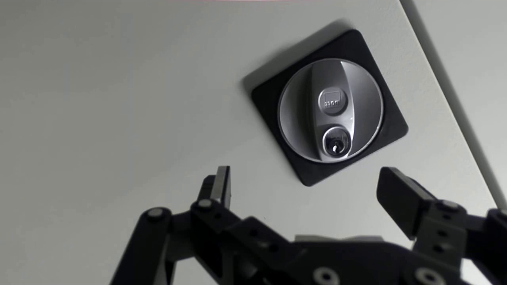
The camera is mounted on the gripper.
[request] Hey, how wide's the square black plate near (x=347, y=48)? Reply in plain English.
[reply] The square black plate near (x=347, y=48) is approximately 3.4 in in width.
